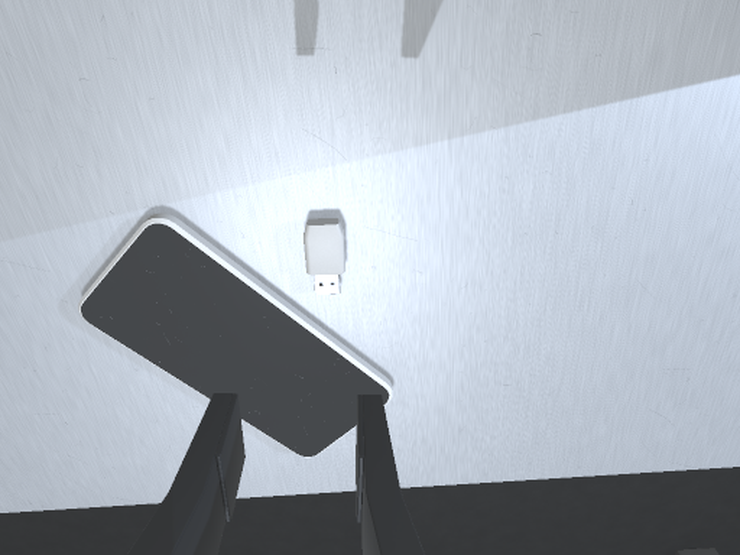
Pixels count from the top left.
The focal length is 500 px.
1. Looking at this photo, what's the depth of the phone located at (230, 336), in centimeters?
~24.7 cm
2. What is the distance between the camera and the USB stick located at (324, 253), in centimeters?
~22.4 cm
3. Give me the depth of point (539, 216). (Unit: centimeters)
~22.9 cm
